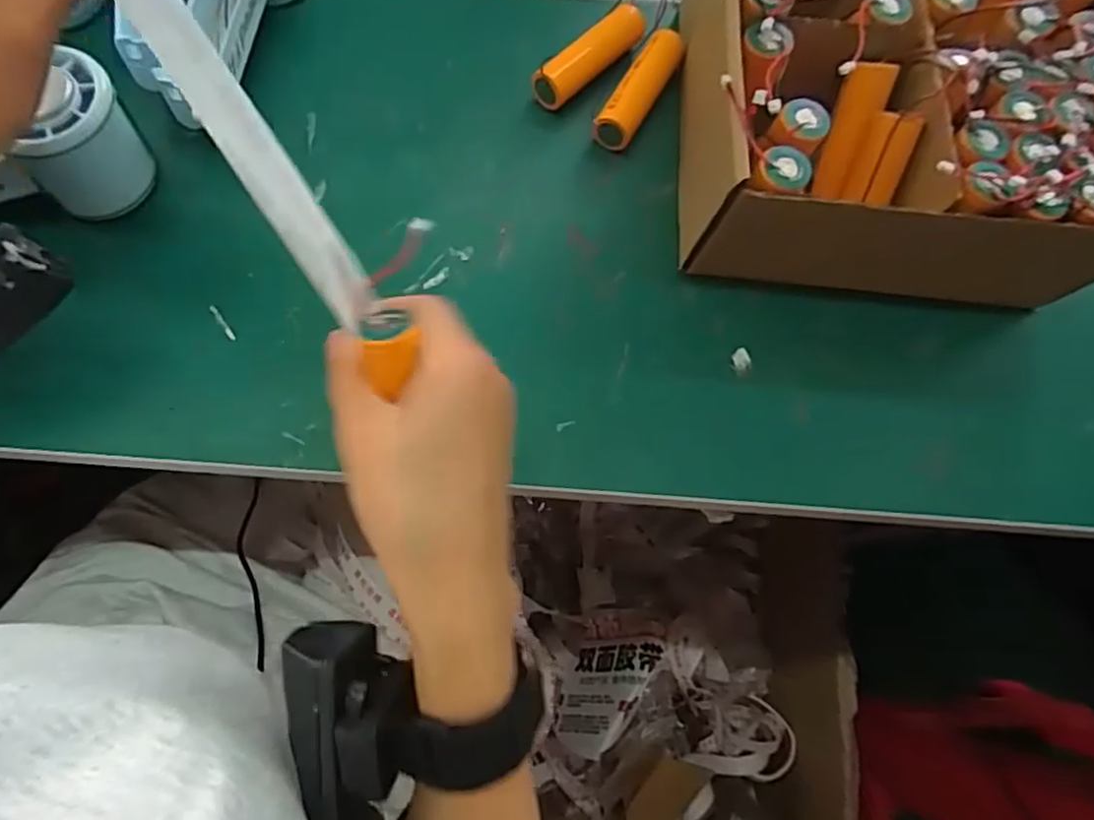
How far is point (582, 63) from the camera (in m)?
0.356
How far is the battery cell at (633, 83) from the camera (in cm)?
36.2
